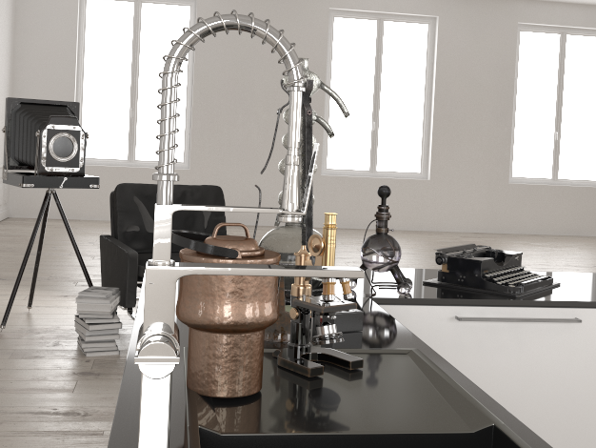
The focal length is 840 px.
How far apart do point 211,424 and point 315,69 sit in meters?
12.1

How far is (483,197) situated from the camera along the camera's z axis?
1367cm

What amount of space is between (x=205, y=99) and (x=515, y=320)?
1088 centimetres

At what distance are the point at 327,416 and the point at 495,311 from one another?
1.20 metres

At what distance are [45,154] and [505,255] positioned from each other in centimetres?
360

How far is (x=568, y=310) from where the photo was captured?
8.06 ft

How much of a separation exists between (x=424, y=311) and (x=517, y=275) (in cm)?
53

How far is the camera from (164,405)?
1038 mm

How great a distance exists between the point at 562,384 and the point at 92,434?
84.2 inches

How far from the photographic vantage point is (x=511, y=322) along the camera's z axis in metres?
2.43

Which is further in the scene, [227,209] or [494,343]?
[494,343]

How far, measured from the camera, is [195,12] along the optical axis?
1285 cm

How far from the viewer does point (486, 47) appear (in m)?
13.4

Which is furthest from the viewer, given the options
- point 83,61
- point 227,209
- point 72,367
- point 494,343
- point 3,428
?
point 83,61

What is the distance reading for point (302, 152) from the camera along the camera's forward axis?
229 cm

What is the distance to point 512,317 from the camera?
243 cm

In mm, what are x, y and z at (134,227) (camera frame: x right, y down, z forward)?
(-1143, 21, 5934)

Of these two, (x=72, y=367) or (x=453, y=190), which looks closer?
(x=72, y=367)

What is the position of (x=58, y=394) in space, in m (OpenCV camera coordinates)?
(-1.19, 0.84, 4.28)

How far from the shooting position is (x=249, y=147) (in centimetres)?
1303

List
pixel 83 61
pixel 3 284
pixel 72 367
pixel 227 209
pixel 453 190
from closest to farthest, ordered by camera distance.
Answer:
pixel 227 209, pixel 72 367, pixel 3 284, pixel 83 61, pixel 453 190

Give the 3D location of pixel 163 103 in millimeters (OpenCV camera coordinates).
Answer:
(-162, -145, 1007)

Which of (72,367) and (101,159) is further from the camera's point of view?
(101,159)
